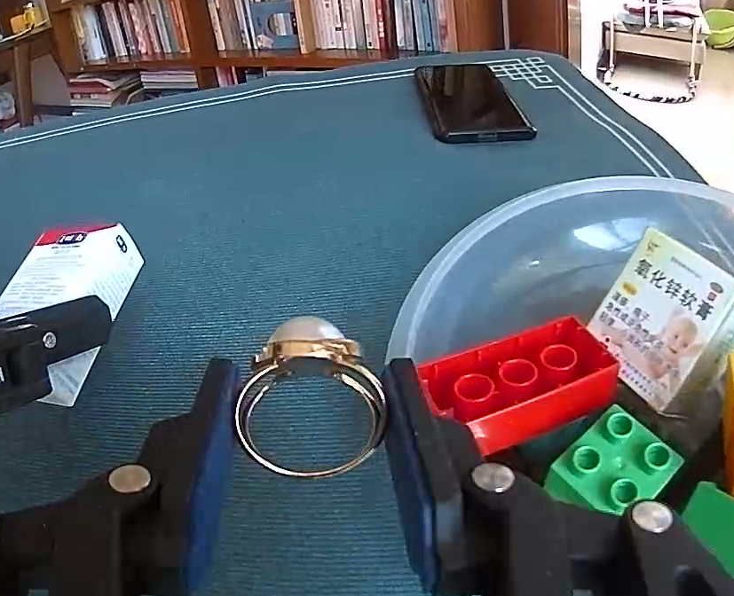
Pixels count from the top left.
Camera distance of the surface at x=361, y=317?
The distance between the camera and the surface at x=361, y=317 comes out to 0.257 metres.
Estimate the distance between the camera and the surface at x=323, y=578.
The distance from the camera to the surface at x=323, y=578 is 0.167 metres.
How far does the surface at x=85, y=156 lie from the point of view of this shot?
In camera coordinates, the surface at x=85, y=156 has a depth of 0.451 metres.
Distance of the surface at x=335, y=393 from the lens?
The surface at x=335, y=393 appears at a camera distance of 0.227 metres.
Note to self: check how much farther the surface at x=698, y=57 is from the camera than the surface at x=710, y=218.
Depth-wise, the surface at x=698, y=57 exceeds the surface at x=710, y=218 by 2.340 metres.
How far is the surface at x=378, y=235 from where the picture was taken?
Seen from the camera, the surface at x=378, y=235 lies at a depth of 0.306 metres.
